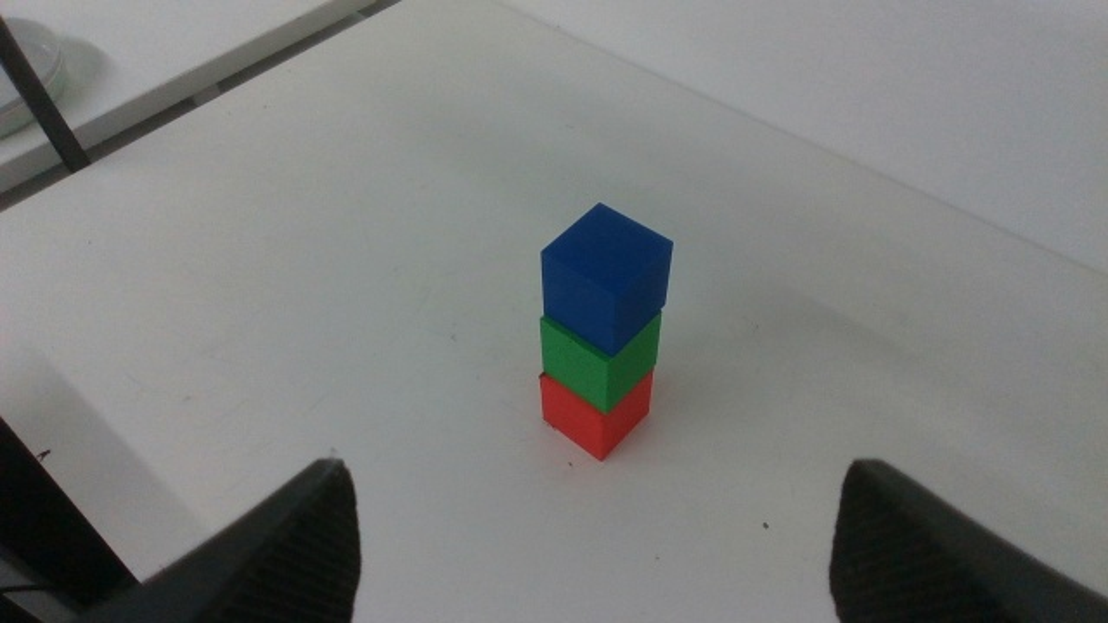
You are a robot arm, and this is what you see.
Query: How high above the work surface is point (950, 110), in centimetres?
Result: 7.6 centimetres.
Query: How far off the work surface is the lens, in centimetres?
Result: 44.3 centimetres.
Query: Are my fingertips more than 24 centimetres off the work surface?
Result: Yes.
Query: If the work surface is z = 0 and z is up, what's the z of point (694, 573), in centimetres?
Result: 0.0 centimetres.
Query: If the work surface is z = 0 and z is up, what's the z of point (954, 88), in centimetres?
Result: 9.4 centimetres.
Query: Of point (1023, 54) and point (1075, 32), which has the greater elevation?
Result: Point (1075, 32).
